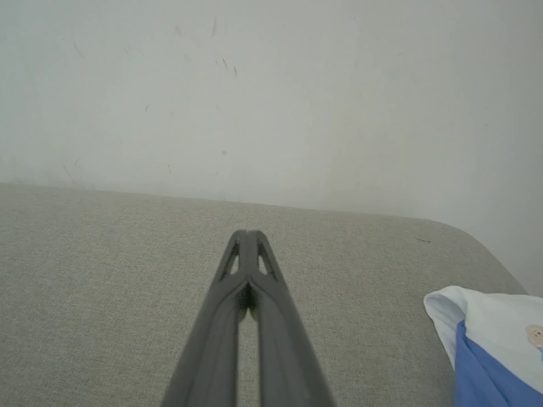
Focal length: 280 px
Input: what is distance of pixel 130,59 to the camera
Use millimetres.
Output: 502 mm
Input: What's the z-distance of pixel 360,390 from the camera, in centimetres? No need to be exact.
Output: 22 cm
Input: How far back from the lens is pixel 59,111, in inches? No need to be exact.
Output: 22 in
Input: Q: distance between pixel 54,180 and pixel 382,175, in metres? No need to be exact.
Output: 0.78 m
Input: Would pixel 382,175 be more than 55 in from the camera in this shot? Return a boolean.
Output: false
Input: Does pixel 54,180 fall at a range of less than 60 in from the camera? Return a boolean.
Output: true
